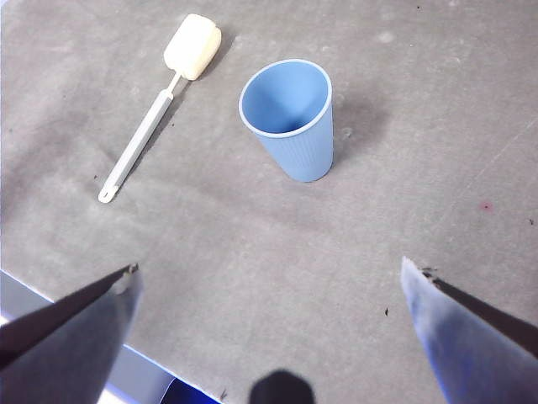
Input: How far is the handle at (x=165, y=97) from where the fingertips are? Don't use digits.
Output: forty-two centimetres
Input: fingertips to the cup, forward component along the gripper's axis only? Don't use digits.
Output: twenty-six centimetres
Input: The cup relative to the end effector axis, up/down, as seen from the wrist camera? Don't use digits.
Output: up by three centimetres
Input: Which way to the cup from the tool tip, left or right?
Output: right
